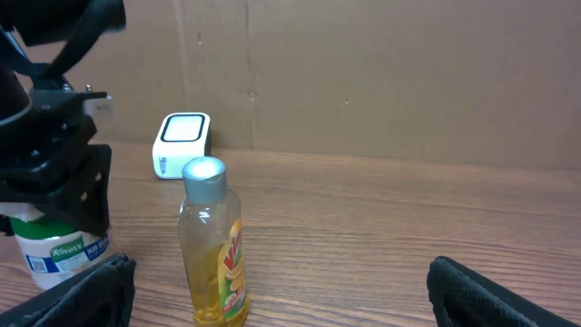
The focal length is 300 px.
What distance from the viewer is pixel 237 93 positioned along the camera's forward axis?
0.611m

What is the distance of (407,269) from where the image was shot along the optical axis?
1.107 ft

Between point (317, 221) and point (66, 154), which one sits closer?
point (66, 154)

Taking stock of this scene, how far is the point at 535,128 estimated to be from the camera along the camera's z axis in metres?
0.551

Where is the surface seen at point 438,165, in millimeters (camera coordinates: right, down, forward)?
(300, 7, 586)

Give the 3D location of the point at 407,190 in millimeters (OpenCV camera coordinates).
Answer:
(203, 48, 499)

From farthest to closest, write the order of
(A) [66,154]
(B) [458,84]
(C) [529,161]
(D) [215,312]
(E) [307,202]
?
1. (C) [529,161]
2. (B) [458,84]
3. (E) [307,202]
4. (D) [215,312]
5. (A) [66,154]

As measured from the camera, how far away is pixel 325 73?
56.8cm

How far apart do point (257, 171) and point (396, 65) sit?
32.5 cm

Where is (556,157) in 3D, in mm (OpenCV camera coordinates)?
(524, -9, 568)

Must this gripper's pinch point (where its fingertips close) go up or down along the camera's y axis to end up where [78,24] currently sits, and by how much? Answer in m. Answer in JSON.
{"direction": "up", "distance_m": 0.118}

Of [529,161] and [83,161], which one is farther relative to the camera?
[529,161]

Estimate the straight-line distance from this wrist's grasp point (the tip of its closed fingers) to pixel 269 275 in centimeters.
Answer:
25.3

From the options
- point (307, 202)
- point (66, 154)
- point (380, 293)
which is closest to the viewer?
point (66, 154)

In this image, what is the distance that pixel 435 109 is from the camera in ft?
1.853

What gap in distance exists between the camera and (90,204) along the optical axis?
23.2 centimetres

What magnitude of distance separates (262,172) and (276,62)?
0.216 m

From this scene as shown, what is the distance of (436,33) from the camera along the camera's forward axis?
20.15 inches

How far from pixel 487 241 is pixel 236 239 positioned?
13.42 inches

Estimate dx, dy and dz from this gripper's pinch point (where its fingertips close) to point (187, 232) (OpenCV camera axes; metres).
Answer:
(-0.074, 0.017, 0.122)

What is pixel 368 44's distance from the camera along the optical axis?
53.7 centimetres

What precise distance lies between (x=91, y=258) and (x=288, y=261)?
0.199m

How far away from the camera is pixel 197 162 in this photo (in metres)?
0.213

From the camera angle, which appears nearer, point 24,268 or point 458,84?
point 24,268

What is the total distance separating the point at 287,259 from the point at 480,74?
0.478m

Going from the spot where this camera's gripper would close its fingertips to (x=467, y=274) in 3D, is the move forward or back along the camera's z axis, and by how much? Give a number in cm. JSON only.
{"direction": "back", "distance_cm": 1.7}

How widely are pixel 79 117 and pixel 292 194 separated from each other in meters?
0.324
